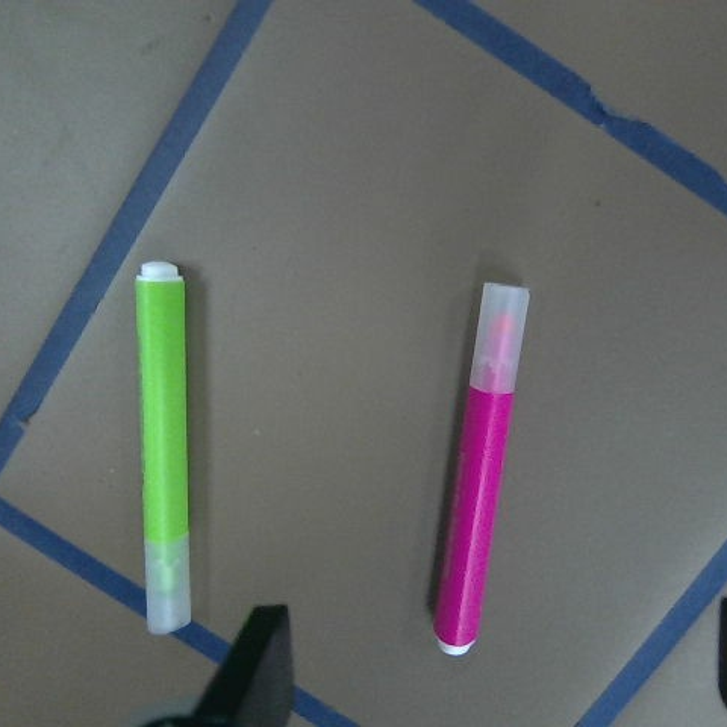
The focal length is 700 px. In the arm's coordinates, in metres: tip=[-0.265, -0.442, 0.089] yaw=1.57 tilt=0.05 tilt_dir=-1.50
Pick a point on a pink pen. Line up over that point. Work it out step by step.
Pink pen: pixel (503, 306)
Spot straight below the gripper: (496, 504)
Offset right in the picture ~ 0.003 m
Offset up in the picture ~ 0.068 m
Picture right, in the arm's axes = (cos(yaw), sin(yaw)) = (cos(1.57), sin(1.57)) = (0.001, 1.000)
Picture up, in the arm's axes = (-sin(yaw), cos(yaw)) = (-1.000, 0.001)
Move = offset right * picture right + offset up * picture up = 0.003 * (0.001, 1.000) + 0.068 * (-1.000, 0.001) = (-0.068, 0.003) m
Target = tip + move = (-0.265, -0.442) + (-0.068, 0.003) = (-0.333, -0.439) m
Distance to move = sqrt((-0.068)**2 + 0.003**2) = 0.068 m
Lined up to begin with (within 0.02 m)? 0.068 >= 0.02, so no
